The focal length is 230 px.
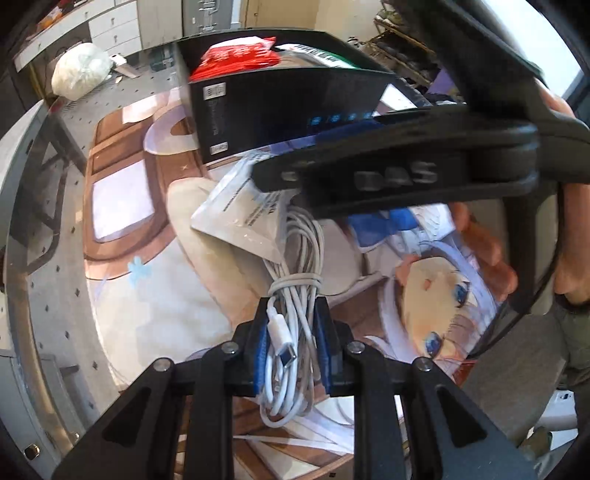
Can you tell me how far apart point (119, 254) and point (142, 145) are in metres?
0.105

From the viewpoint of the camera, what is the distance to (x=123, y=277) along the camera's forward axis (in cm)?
11.8

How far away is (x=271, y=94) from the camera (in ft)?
0.423

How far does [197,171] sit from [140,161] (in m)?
0.059

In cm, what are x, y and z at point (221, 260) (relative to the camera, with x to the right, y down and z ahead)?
(-4.5, 1.0, 13.7)

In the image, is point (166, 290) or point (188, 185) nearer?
point (166, 290)

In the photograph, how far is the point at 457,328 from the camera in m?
0.148

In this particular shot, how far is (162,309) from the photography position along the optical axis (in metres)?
0.118

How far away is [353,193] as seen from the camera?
0.068 m

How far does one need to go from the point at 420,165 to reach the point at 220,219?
4.63 inches

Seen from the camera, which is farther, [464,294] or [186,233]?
[464,294]

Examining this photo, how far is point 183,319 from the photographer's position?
0.389ft

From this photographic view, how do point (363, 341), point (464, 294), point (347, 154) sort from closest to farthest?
point (347, 154) → point (363, 341) → point (464, 294)

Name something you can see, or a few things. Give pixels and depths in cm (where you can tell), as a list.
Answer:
- bundled white charging cable [295,295]
- printed cartoon mat [177,295]: 12.3 cm
- black open-topped box [280,107]: 14.4 cm
- table [48,236]

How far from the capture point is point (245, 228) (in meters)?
0.136

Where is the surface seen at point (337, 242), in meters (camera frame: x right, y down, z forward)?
(0.031, -0.002, 0.156)

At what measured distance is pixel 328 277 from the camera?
0.477 ft

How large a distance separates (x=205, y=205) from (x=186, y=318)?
7.4 cm
